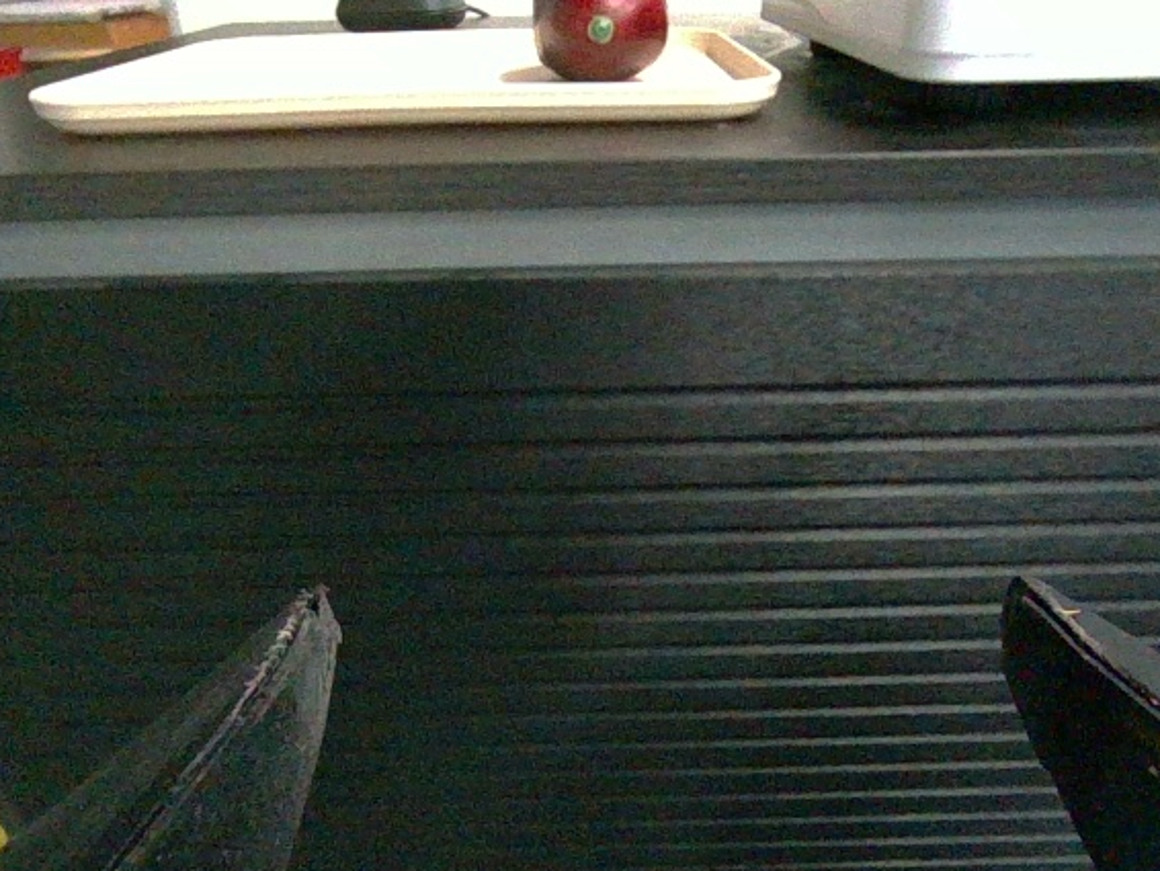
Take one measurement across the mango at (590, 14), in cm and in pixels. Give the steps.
True size ≈ 5.7 cm
Endpoints: (533, 14), (667, 14)
Size in pixels = 667 - 533 = 134 px
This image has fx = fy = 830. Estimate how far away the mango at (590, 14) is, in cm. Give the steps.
Distance = focal length · true size / size in pixels = 830 · 5.7 / 134 = 35.3 cm
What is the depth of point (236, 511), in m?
0.34
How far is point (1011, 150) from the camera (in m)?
0.27
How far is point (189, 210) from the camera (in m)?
0.28
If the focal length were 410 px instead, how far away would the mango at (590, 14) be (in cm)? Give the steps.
Distance = focal length · true size / size in pixels = 410 · 5.7 / 134 = 17.4 cm
